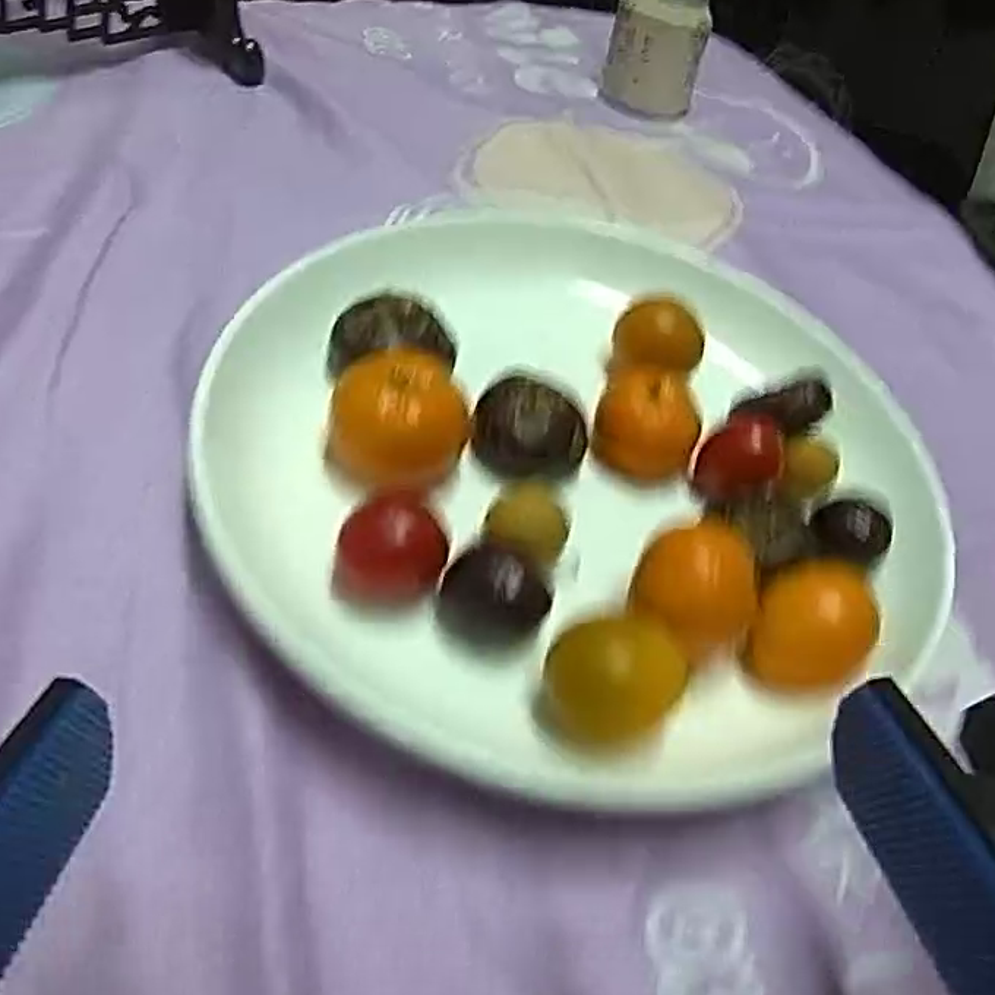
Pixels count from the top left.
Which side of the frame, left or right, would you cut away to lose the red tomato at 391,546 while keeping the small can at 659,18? left
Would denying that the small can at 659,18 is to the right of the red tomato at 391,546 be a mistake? yes
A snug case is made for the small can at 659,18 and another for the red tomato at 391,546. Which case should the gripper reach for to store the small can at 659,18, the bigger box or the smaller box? the bigger box
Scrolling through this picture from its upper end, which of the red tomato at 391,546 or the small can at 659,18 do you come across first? the small can
